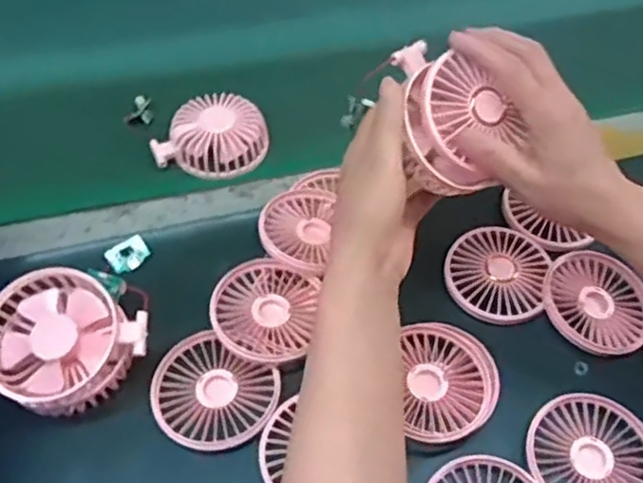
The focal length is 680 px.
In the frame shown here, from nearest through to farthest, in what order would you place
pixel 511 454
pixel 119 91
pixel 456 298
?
pixel 511 454 → pixel 456 298 → pixel 119 91

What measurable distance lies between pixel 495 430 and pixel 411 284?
13.4 cm

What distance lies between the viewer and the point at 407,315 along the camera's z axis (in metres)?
0.532

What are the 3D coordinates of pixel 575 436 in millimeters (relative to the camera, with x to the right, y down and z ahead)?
(178, 137, 468)

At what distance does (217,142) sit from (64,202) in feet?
0.593

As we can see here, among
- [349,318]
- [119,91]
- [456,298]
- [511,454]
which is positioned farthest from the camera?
[119,91]

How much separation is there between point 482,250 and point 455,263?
0.025 metres

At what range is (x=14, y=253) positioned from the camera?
55.9 centimetres

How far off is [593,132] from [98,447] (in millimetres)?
393

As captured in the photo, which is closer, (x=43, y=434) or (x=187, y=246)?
(x=43, y=434)

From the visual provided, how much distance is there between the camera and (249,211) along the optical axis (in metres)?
0.568

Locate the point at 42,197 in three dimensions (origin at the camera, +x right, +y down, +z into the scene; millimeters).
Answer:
(-275, -44, 686)

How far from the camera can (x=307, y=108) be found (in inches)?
28.66

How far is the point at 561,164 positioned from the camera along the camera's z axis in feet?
1.379

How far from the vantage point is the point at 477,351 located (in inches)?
19.61

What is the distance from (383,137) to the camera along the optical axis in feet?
1.395

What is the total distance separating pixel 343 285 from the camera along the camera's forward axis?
1.357ft

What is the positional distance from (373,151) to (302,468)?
0.631 ft

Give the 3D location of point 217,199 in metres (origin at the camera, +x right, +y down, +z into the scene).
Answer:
(-0.090, -0.037, 0.592)

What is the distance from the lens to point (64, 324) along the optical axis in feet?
1.539

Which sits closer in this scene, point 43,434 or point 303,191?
point 43,434

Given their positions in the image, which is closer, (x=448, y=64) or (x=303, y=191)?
(x=448, y=64)

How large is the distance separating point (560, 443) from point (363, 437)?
159mm
